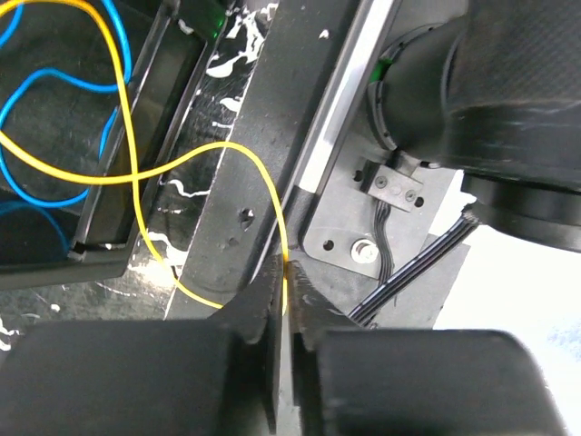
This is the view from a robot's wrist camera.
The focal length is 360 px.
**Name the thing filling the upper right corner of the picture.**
Part of a black robot arm

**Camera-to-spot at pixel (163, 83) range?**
13 centimeters

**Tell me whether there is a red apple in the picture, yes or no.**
No, there isn't.

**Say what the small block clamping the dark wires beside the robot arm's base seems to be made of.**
It seems to be made of metal.

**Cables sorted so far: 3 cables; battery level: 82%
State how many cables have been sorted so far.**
3 cables have been sorted so far.

